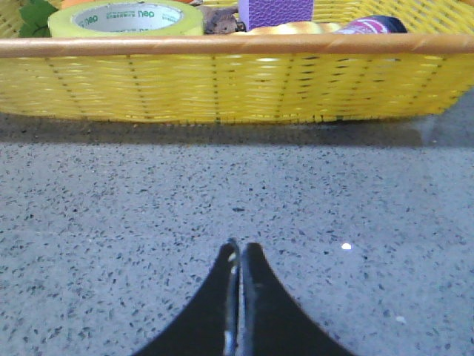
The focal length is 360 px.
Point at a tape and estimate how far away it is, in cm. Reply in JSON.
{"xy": [127, 18], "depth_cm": 30.8}
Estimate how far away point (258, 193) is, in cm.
20.1
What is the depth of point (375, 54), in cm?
18.6
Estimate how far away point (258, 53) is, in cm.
18.7
